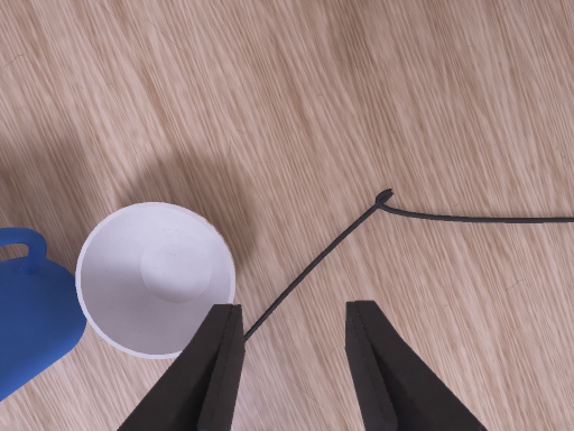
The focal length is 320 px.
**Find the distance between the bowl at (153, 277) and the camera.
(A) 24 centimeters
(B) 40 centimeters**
(A)

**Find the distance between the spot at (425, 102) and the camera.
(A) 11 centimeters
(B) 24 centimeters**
(B)

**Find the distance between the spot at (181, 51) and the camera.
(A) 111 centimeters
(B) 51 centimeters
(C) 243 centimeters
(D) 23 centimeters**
(D)

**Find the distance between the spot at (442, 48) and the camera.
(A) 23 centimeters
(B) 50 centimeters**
(A)

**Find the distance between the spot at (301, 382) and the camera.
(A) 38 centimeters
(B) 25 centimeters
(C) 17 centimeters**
(B)

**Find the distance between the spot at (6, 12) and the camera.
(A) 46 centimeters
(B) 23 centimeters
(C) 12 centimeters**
(B)

